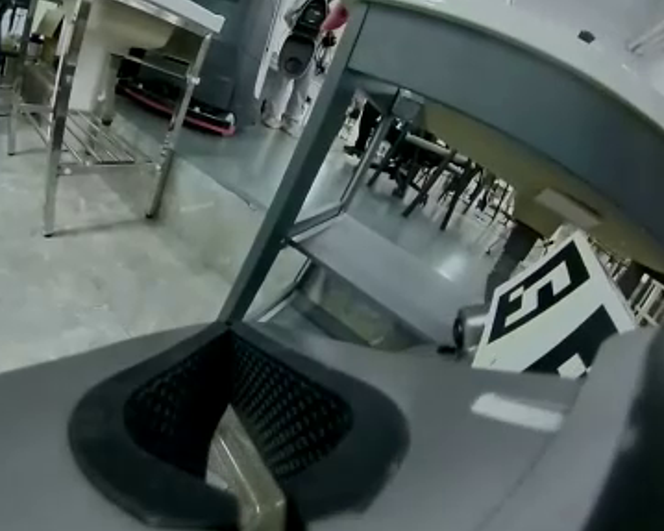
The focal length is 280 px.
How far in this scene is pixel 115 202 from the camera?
83.0cm

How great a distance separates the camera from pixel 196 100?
3.450ft

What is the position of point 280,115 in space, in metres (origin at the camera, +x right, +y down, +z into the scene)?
(-0.445, -1.485, 2.505)

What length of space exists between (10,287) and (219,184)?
658 millimetres

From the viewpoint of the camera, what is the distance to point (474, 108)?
23.6 centimetres

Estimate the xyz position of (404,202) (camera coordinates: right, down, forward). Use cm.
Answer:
(52.7, -42.7, 205.5)

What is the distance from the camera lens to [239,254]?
2.778 feet

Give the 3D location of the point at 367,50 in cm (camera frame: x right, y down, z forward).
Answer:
(5.2, -21.0, 24.1)

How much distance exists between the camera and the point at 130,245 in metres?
0.741

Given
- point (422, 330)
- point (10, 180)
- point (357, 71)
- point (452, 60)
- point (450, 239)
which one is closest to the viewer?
point (452, 60)

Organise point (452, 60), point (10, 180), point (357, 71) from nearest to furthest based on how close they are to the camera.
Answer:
1. point (452, 60)
2. point (357, 71)
3. point (10, 180)

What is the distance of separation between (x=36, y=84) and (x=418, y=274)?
6.984 ft

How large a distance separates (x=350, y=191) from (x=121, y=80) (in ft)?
4.828

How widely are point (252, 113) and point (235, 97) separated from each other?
1.089ft

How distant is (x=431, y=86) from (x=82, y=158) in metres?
1.454

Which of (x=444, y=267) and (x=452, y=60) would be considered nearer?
(x=452, y=60)

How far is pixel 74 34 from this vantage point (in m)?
0.279

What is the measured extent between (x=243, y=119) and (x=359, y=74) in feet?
4.550

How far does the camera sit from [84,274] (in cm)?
55.8

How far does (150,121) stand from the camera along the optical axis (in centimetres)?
93.3

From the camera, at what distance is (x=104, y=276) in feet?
1.971

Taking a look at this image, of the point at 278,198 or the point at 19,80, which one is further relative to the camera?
the point at 19,80
